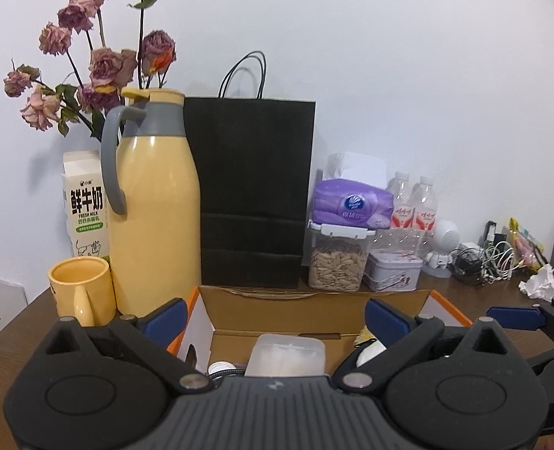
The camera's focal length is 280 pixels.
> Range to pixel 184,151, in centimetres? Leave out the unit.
34.5
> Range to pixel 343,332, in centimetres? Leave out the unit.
35.6
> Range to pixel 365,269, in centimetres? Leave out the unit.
53.6
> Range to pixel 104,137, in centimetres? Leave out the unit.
24.9
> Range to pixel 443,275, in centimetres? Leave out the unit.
58.0
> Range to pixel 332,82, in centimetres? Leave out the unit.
52.2
